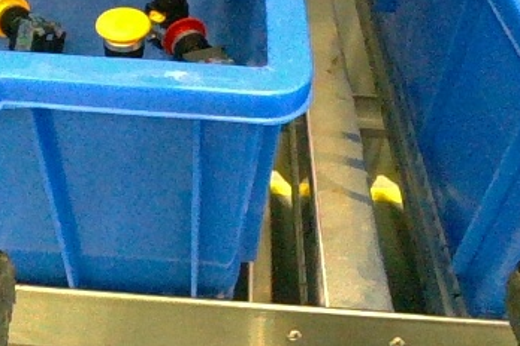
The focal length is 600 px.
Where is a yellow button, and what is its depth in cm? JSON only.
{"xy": [120, 26], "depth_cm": 46.4}
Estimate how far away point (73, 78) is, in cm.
21.9
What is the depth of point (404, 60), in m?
0.49
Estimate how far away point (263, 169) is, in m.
0.27
